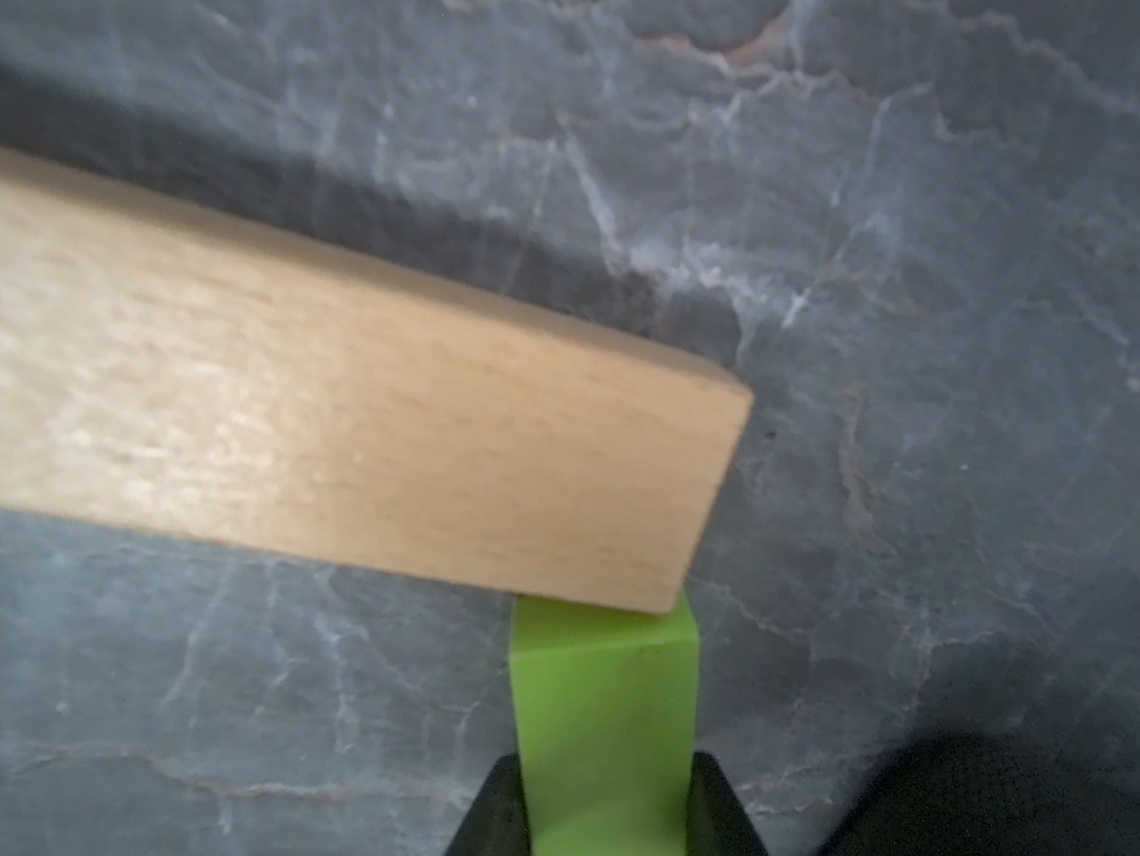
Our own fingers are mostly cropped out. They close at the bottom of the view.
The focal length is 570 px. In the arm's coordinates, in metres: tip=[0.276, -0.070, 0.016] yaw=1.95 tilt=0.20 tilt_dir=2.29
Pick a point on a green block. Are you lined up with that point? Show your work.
Green block: at (602, 667)
Going straight down, the gripper lands at: (612, 802)
Gap right in the picture ~ -0.003 m
Gap up in the picture ~ 0.032 m
Picture right, in the arm's axes = (cos(yaw), sin(yaw)) = (cos(1.95), sin(1.95)) = (-0.370, 0.929)
Picture up, in the arm's axes = (-sin(yaw), cos(yaw)) = (-0.929, -0.370)
Move = gap right * picture right + gap up * picture up = -0.003 * (-0.370, 0.929) + 0.032 * (-0.929, -0.370) = (-0.029, -0.015) m
Target = tip + move = (0.276, -0.070) + (-0.029, -0.015) = (0.247, -0.085) m
Length of the move = sqrt((-0.029)**2 + (-0.015)**2) = 0.033 m
Lined up (within 0.02 m)? 0.033 >= 0.02, so no
